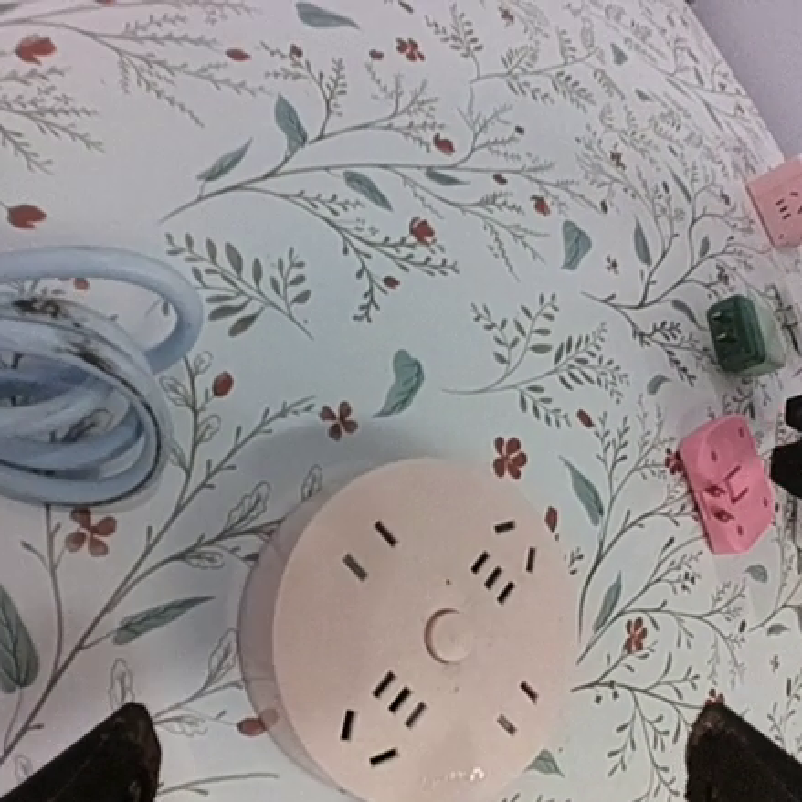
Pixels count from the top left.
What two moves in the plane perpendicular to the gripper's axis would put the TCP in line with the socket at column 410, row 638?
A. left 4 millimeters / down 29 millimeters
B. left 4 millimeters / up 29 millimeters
A.
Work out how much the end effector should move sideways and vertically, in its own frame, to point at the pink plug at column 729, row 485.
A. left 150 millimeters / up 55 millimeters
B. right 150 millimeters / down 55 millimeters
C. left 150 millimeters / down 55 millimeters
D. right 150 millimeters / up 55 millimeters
B.
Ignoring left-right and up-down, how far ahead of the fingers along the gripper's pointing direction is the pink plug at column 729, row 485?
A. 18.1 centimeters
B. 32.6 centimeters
A.
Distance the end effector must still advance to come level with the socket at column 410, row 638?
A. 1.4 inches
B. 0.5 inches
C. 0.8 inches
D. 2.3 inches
D.
